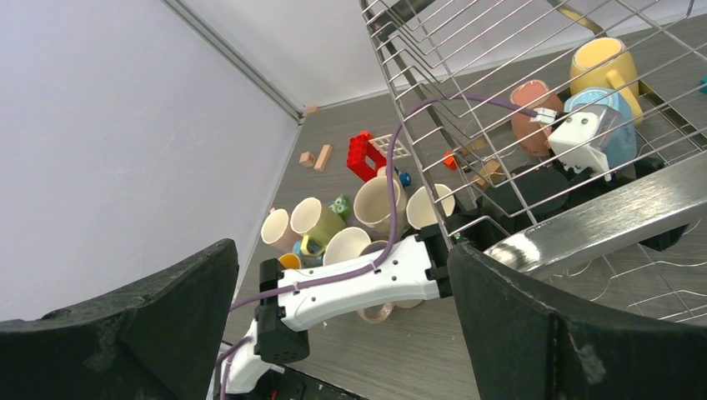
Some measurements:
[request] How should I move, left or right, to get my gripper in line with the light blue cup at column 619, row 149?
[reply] right
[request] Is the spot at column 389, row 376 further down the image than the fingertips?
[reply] yes
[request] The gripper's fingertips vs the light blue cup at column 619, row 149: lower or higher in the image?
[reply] lower
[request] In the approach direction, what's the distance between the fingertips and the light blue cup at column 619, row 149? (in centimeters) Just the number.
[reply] 21.1
